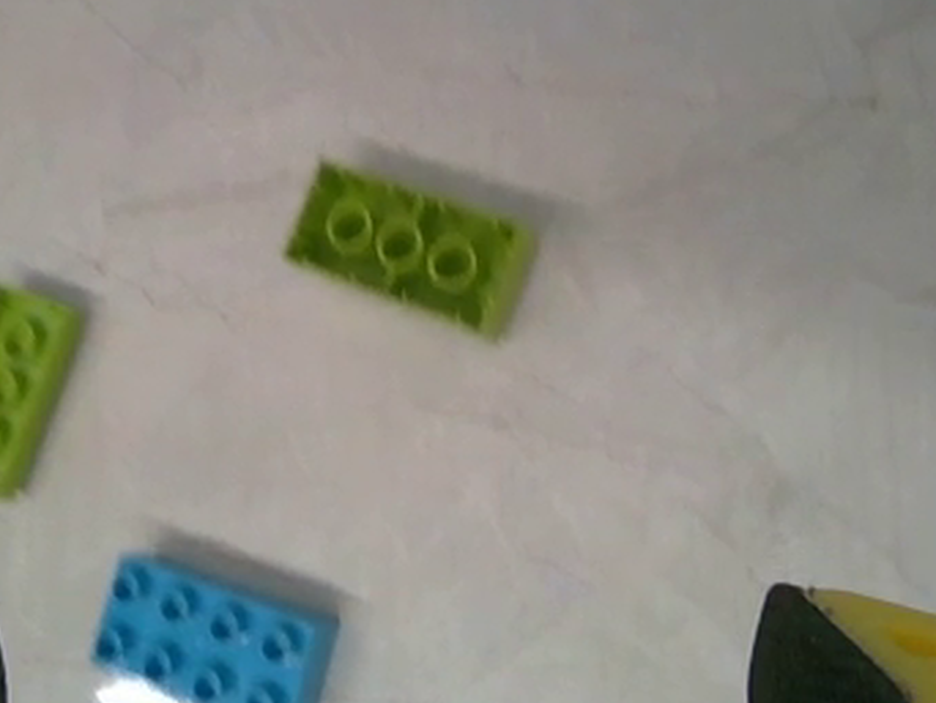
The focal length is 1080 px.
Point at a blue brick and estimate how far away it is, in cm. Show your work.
Location: (225, 649)
Edge pixels: (105, 611), (320, 684)
Size in pixels = sqrt((320 - 105)^2 + (684 - 611)^2) = 227 px
True size: about 6.5 cm
Distance = focal length * true size / size in pixels = 1080 * 6.5 / 227 = 30.9 cm
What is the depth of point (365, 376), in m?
0.31
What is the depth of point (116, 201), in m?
0.36
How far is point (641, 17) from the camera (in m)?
0.31
